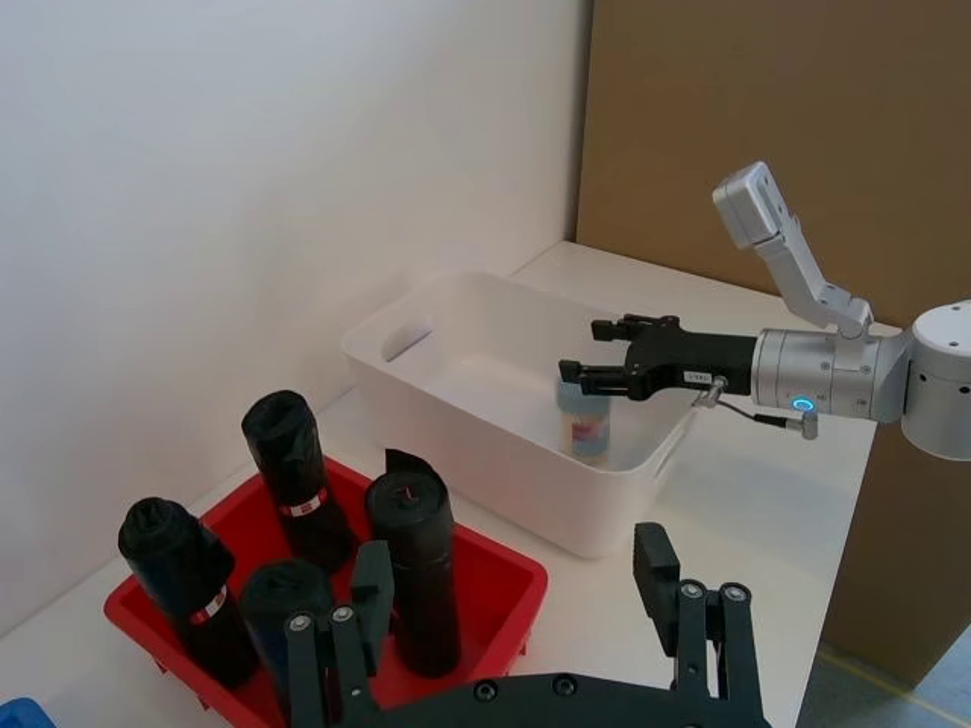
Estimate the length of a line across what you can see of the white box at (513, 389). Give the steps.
Physical size ≈ 21.9 cm
Edges: (460, 491), (563, 297)
Size in the image = √((563 - 460)² + (491 - 297)²) = 220 px
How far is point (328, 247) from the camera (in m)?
0.584
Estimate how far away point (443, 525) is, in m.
0.331
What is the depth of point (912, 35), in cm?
63.7
